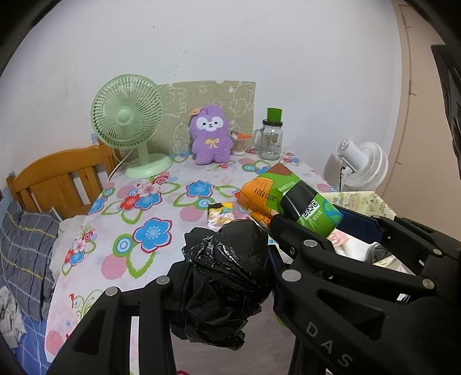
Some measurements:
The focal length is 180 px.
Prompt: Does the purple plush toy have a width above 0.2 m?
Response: no

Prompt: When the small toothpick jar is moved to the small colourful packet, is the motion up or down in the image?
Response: down

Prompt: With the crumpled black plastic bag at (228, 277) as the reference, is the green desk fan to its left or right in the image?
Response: left

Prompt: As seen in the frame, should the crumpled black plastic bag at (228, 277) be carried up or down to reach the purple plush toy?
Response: up

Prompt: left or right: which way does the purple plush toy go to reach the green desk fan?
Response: left

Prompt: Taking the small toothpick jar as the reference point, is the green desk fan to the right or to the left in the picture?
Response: left

